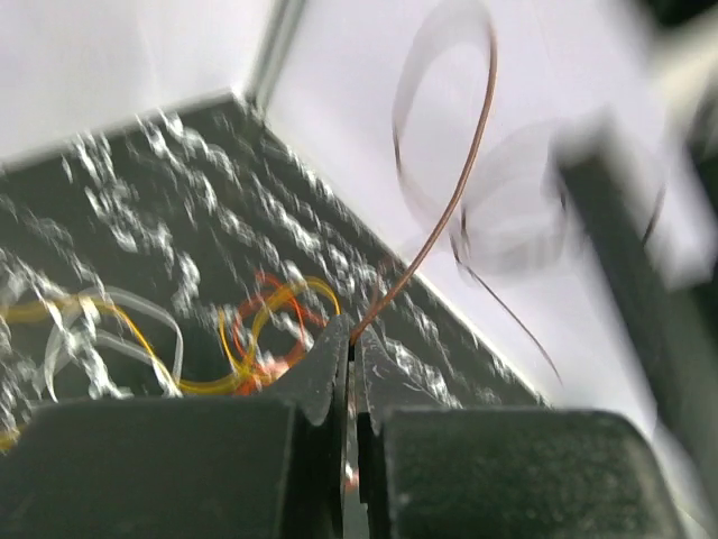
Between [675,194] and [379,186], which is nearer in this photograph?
[675,194]

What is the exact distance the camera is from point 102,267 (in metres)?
0.449

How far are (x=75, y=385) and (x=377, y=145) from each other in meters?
0.468

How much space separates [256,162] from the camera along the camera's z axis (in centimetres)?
61.5

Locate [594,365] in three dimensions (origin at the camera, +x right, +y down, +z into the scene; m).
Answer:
(0.336, 0.132, 0.624)

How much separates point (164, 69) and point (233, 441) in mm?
600

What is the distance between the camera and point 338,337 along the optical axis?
0.121 m

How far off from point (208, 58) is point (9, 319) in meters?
0.389

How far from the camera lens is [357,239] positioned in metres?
0.628

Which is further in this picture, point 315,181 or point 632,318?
point 315,181

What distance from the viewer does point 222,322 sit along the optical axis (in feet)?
1.566

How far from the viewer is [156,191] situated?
1.710 ft

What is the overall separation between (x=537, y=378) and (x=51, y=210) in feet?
2.158

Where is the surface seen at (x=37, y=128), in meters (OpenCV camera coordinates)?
(-0.339, -0.152, 0.454)

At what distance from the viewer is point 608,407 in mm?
649

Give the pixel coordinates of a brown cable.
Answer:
[451,202]

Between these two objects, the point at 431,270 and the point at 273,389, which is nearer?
the point at 273,389

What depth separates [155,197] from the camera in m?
0.517
